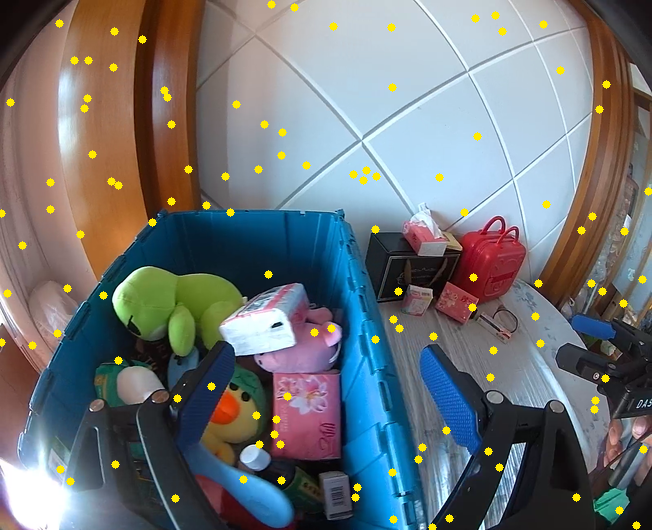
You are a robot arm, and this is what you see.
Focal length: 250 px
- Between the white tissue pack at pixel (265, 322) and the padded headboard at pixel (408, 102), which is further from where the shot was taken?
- the padded headboard
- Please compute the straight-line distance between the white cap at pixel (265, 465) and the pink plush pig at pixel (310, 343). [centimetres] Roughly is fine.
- approx. 17 centimetres
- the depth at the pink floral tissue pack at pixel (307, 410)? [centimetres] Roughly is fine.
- approx. 28 centimetres
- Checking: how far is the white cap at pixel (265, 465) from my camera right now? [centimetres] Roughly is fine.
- approx. 21 centimetres
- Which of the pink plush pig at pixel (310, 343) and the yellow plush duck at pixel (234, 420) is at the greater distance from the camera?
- the pink plush pig
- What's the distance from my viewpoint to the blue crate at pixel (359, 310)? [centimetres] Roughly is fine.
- approx. 29 centimetres
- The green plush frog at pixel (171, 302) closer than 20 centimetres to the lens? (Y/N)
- N
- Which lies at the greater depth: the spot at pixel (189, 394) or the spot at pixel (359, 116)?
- the spot at pixel (359, 116)
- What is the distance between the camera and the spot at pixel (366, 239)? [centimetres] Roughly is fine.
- approx. 79 centimetres
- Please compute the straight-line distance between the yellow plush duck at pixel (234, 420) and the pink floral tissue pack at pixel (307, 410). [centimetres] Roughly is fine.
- approx. 9 centimetres
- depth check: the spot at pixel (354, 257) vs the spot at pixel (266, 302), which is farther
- the spot at pixel (354, 257)
